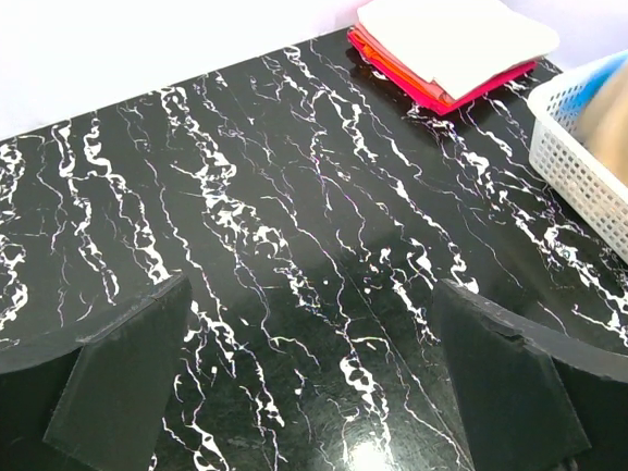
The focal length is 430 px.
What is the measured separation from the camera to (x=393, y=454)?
0.402m

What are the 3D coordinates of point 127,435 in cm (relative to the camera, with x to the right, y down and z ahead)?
(-4.5, 4.9, 10.2)

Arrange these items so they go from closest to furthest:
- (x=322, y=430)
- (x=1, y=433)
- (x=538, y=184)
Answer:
(x=1, y=433), (x=322, y=430), (x=538, y=184)

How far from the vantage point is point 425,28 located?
2.143 ft

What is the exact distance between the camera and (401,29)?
25.51 inches

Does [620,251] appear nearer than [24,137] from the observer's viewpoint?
Yes

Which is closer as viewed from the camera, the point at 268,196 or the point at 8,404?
the point at 8,404

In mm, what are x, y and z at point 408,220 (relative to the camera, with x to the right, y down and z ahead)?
(121, -19, 540)

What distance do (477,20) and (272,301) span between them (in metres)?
0.556

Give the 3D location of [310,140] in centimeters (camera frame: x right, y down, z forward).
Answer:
(-0.5, -13.5, 60.8)

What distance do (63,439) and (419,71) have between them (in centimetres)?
63.6

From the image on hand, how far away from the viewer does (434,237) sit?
0.528m

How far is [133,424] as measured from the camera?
0.104 m

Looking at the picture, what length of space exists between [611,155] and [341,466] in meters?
0.470

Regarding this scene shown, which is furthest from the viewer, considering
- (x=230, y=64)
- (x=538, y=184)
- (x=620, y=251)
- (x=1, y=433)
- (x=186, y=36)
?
(x=230, y=64)

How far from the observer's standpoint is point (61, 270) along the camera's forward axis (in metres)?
0.497

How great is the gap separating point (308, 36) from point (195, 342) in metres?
0.546

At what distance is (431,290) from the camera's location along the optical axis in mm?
490

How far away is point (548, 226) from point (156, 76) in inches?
23.52

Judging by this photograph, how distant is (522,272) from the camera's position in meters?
0.504

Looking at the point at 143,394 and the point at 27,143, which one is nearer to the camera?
the point at 143,394

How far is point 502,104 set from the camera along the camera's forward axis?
655 mm

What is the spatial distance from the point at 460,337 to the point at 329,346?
1.127ft
